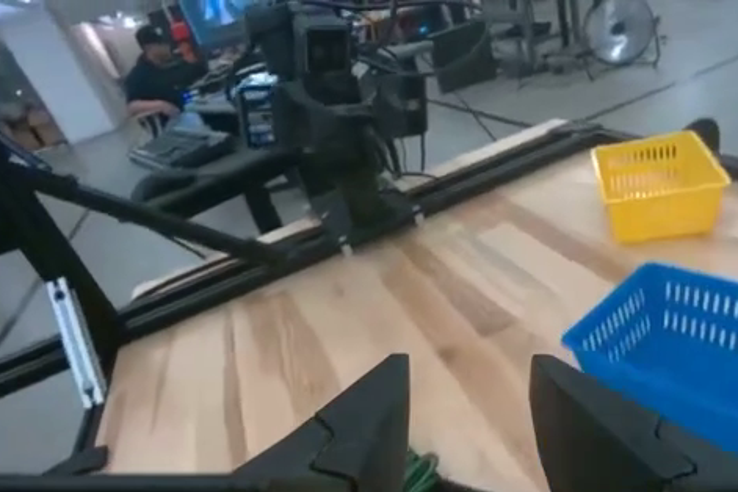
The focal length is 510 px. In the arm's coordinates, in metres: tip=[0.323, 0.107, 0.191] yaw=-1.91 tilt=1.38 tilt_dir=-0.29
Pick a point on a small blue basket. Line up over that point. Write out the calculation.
Small blue basket: at (735, 361)
Going straight down, the gripper lands: below the picture
Error right in the picture ~ 0.167 m
Error up in the picture ~ 0.194 m
Picture right, in the arm's axes = (cos(yaw), sin(yaw)) = (cos(-1.91), sin(-1.91)) = (-0.333, -0.943)
Picture up, in the arm's axes = (-sin(yaw), cos(yaw)) = (0.943, -0.333)
Move = error right * picture right + error up * picture up = 0.167 * (-0.333, -0.943) + 0.194 * (0.943, -0.333) = (0.127, -0.222) m
Target = tip + move = (0.323, 0.107) + (0.127, -0.222) = (0.450, -0.115) m
Distance to move = sqrt(0.127**2 + (-0.222)**2) = 0.256 m
Lined up already (within 0.02 m)? 0.256 >= 0.02, so no
